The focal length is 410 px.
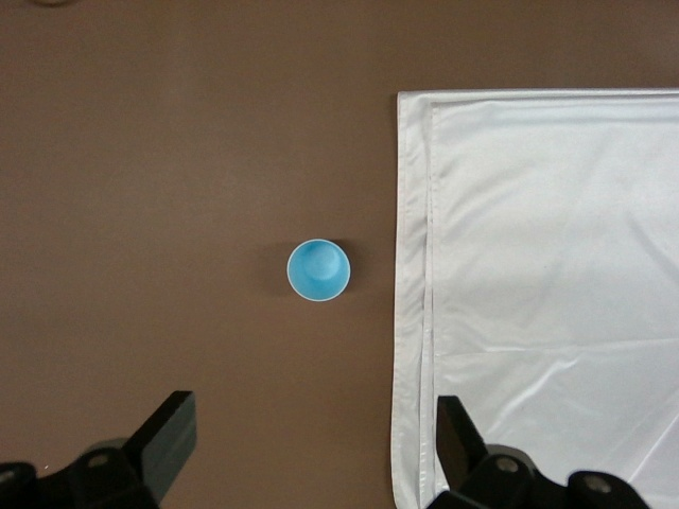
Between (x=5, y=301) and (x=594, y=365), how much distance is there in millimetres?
861

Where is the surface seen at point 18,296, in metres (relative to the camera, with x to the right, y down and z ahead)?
(-0.465, 0.054, 0.585)

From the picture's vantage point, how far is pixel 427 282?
58.5 centimetres

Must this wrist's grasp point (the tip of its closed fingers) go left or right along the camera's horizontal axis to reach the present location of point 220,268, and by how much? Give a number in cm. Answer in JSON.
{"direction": "left", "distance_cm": 16.4}

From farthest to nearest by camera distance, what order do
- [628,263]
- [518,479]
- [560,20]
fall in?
[628,263], [560,20], [518,479]

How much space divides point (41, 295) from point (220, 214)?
0.285m

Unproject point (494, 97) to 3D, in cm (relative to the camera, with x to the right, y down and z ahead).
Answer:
(20.7, -22.0, 55.5)

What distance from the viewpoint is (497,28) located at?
1.797 ft

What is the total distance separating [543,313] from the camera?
59.2 centimetres

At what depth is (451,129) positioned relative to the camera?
559 millimetres

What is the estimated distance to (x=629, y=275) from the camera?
0.587 metres

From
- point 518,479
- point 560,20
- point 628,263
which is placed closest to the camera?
point 518,479

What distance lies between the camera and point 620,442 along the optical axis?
617mm

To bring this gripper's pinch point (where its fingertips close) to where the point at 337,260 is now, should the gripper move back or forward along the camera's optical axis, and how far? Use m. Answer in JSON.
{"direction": "forward", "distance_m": 0.413}

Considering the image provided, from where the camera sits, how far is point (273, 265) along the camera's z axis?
0.584 metres

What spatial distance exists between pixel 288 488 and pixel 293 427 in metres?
0.098

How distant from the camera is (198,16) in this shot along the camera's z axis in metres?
0.544

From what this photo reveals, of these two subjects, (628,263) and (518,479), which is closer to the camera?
(518,479)

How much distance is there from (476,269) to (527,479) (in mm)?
507

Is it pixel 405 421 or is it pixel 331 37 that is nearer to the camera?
pixel 331 37

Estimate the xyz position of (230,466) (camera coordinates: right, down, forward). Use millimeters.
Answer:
(-169, 312, 616)

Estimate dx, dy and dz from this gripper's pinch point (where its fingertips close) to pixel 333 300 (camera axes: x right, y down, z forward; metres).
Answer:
(-0.003, -0.003, 0.425)

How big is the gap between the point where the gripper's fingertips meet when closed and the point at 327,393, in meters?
0.462

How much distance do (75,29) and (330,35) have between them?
1.116 feet

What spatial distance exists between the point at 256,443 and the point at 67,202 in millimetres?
441

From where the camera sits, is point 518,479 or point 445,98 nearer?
point 518,479

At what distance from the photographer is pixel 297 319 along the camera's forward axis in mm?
593
